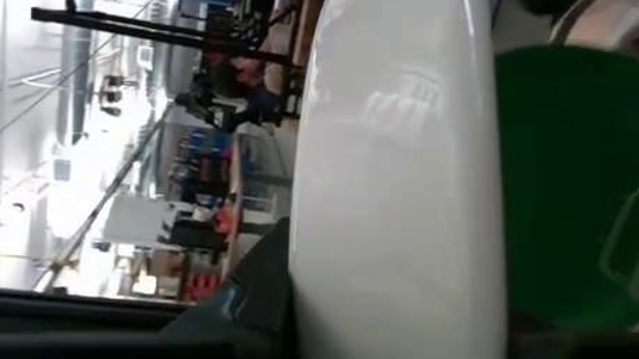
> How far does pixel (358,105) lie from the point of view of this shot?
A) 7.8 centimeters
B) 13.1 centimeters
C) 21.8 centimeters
A) 7.8 centimeters
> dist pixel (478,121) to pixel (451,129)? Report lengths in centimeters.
0.4 centimeters
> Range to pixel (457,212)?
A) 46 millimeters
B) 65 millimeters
B) 65 millimeters
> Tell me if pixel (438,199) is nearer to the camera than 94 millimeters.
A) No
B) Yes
B) Yes
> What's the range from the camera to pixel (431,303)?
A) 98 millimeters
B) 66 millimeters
B) 66 millimeters
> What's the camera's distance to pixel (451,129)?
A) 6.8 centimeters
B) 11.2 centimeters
A) 6.8 centimeters
